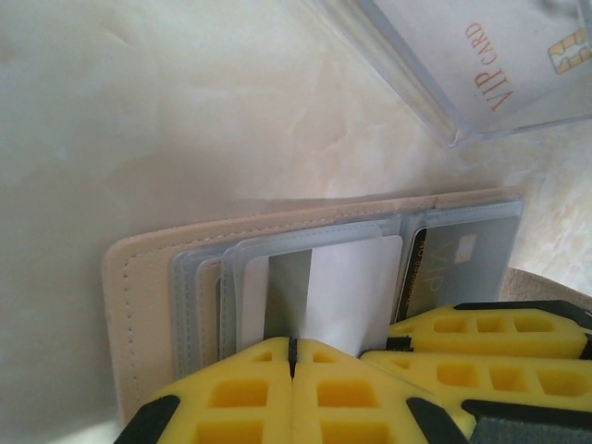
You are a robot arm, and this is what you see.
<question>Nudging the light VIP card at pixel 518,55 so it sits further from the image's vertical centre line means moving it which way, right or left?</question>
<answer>right</answer>
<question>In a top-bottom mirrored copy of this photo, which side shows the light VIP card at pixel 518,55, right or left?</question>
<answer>right</answer>
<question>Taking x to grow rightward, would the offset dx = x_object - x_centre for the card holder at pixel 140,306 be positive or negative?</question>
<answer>negative</answer>
